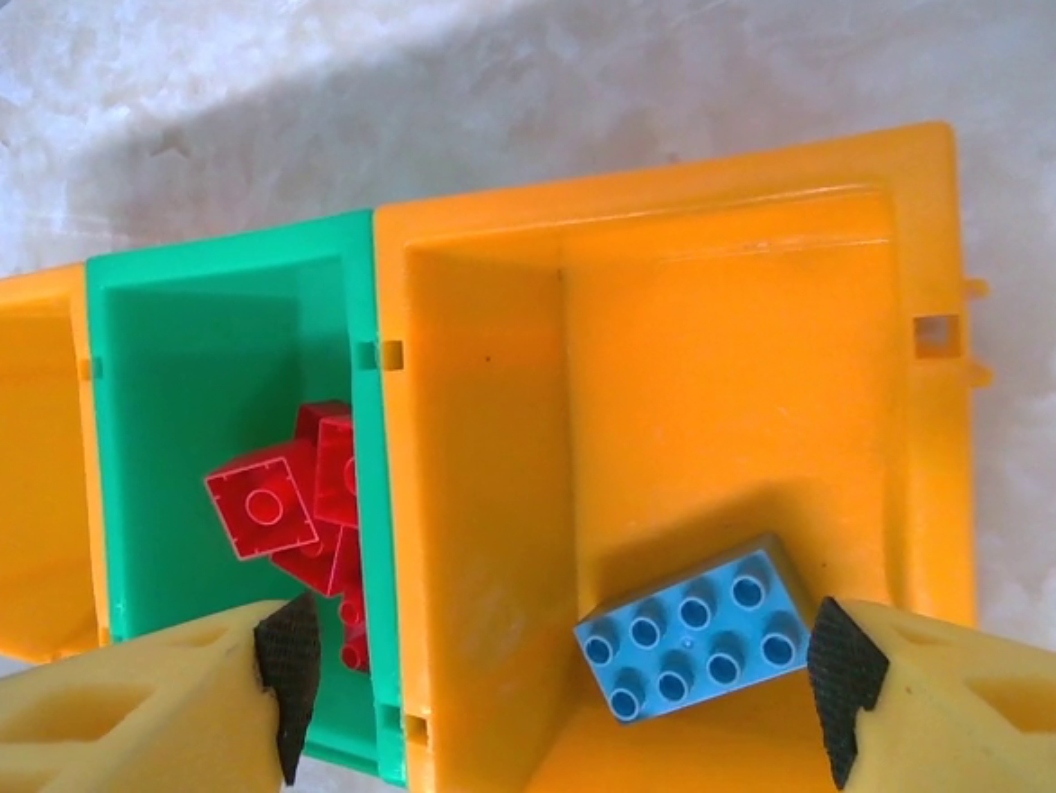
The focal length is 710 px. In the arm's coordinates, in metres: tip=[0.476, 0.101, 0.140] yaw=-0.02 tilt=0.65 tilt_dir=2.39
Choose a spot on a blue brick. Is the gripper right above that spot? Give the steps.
Blue brick: at (701, 631)
Where the gripper would land: (772, 479)
Gap right in the image ~ -0.014 m
Gap up in the image ~ -0.040 m
Image right, in the arm's axes = (cos(yaw), sin(yaw)) = (cos(-0.02), sin(-0.02)) = (1.000, -0.020)
Image up, in the arm's axes = (-sin(yaw), cos(yaw)) = (0.020, 1.000)
Move = gap right * image right + gap up * image up = -0.014 * (1.000, -0.020) + (-0.040) * (0.020, 1.000) = (-0.015, -0.040) m
New position = tip + move = (0.476, 0.101) + (-0.015, -0.040) = (0.461, 0.061) m
Distance to move = sqrt((-0.015)**2 + (-0.040)**2) = 0.043 m
Lined up (within 0.02 m)? 0.043 >= 0.02, so no
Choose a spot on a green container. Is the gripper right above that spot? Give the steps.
Green container: at (215, 361)
Where the gripper would land: (772, 479)
Gap right in the image ~ -0.185 m
Gap up in the image ~ 0.032 m
Image right, in the arm's axes = (cos(yaw), sin(yaw)) = (cos(-0.02), sin(-0.02)) = (1.000, -0.020)
Image up, in the arm's axes = (-sin(yaw), cos(yaw)) = (0.020, 1.000)
Move = gap right * image right + gap up * image up = -0.185 * (1.000, -0.020) + 0.032 * (0.020, 1.000) = (-0.184, 0.036) m
New position = tip + move = (0.476, 0.101) + (-0.184, 0.036) = (0.292, 0.137) m
Distance to move = sqrt((-0.184)**2 + 0.036**2) = 0.187 m
Lined up (within 0.02 m)? 0.187 >= 0.02, so no
